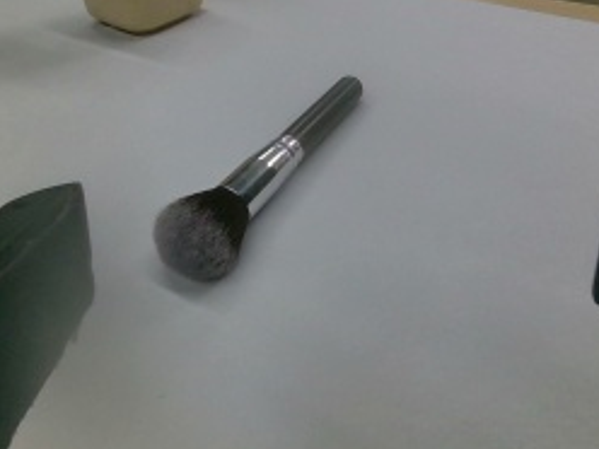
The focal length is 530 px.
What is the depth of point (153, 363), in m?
0.180
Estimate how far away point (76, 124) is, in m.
0.313
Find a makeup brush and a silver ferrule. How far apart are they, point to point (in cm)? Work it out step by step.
Makeup brush: pixel (204, 220), depth ~ 20.1 cm
Silver ferrule: pixel (264, 172), depth ~ 23.9 cm
Gap in the image plane ~ 2.8 cm
Depth gap = 23.9 - 20.1 = 3.8 cm
Distance = sqrt(gap in the image plane**2 + depth gap**2) = sqrt(2.8**2 + 3.8**2) = 4.7 cm
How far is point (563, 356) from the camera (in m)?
0.173
